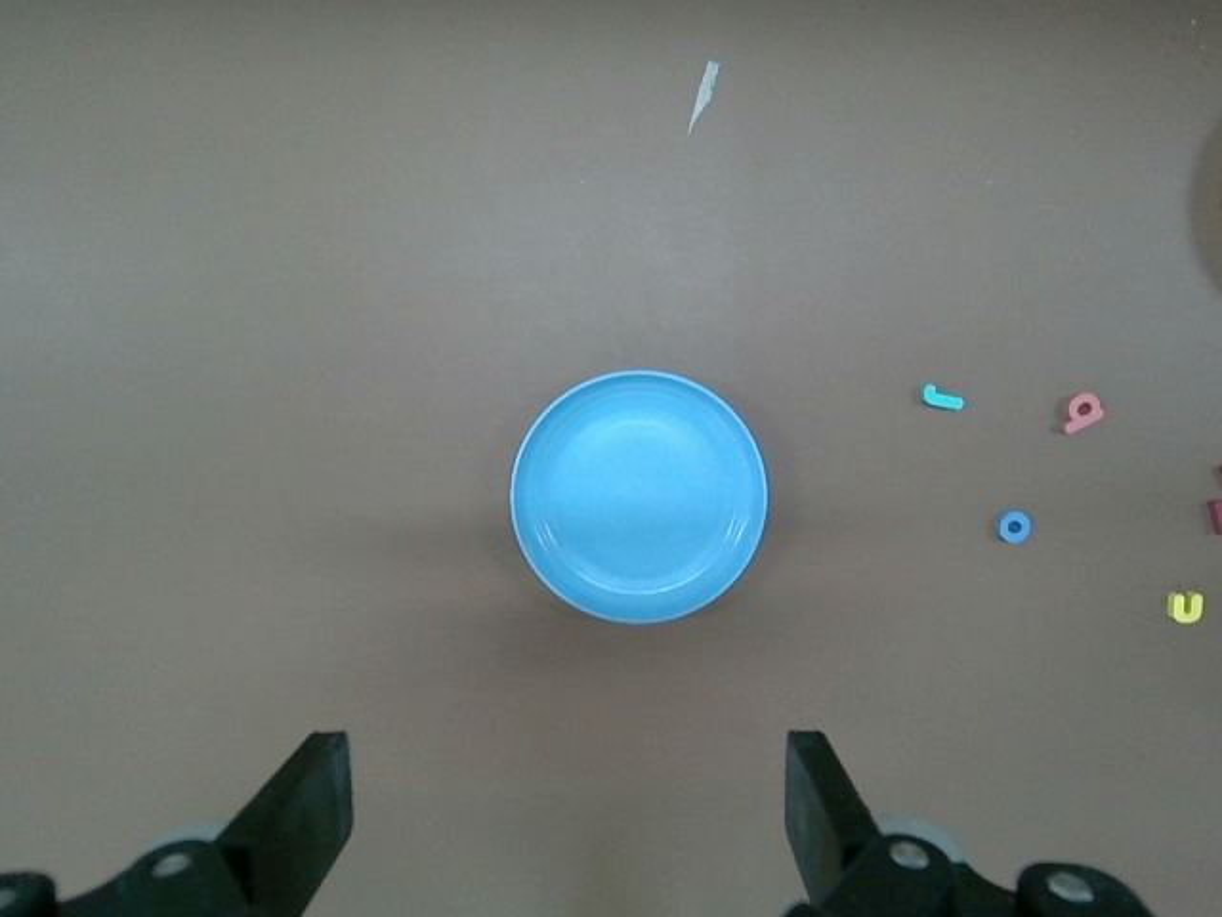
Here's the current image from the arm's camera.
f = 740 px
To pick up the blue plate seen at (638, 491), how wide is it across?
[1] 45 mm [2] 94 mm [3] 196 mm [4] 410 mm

3

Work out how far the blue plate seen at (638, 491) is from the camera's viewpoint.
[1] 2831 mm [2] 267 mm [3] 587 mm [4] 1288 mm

3

